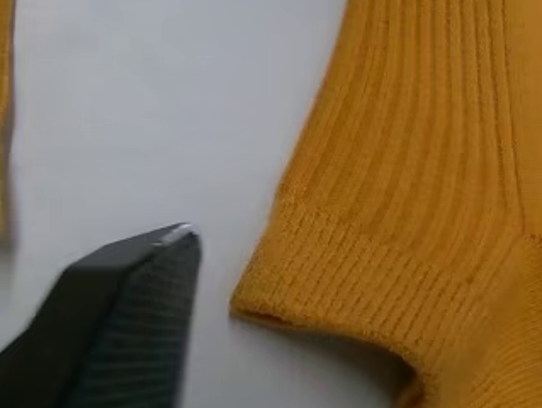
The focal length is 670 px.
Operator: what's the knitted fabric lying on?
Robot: it's lying on a plain, pale surface.
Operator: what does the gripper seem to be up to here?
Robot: it seems to be handling or getting ready to handle a piece of knitwear.
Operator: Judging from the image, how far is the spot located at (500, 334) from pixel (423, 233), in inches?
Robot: 0.8 in
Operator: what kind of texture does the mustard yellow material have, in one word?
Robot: ribbed
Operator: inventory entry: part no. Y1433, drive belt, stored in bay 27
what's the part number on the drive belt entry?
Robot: the part number is Y1433.
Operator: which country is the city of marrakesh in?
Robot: marrakesh is in morocco.
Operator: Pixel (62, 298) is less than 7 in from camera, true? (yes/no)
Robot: yes
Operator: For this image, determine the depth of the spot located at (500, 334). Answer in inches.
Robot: 4.0 in
